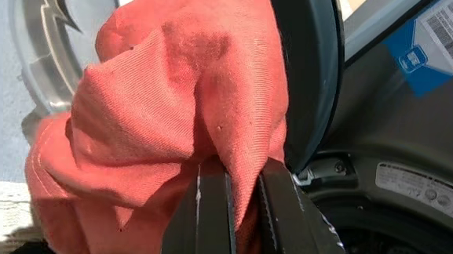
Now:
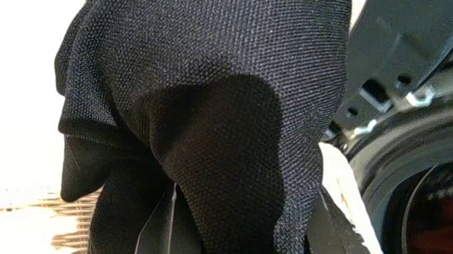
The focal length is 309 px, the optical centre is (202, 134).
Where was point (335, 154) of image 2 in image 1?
hidden
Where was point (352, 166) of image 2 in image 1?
hidden
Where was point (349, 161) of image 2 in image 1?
hidden
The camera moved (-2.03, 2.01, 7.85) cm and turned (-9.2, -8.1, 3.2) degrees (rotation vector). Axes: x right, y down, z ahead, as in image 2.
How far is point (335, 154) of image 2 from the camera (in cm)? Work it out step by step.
Match in image 1: hidden, so can't triangulate
Estimated depth ≈ 31.6 cm
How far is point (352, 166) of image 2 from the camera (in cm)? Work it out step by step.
Match in image 1: hidden, so can't triangulate
Estimated depth ≈ 31.5 cm
